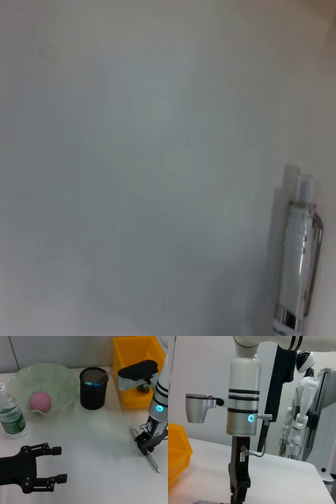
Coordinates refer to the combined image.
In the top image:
Camera-to-pen @ column 299, row 258 range?
(a) 17.5 cm
(b) 80.9 cm
(c) 8.1 cm
(d) 37.6 cm
=> (a)
Does the gap between the lens and point column 267, row 137 exceed 34 cm?
(a) No
(b) Yes
=> (a)
What's the distance to point column 268, row 105 from the camera position?
(a) 9.9 cm
(b) 5.7 cm
(c) 17.2 cm
=> (c)
Where along the depth axis is point column 143, row 241, counting from the camera?
(a) 37.0 cm
(b) 76.4 cm
(c) 17.9 cm
(d) 157.8 cm
=> (c)
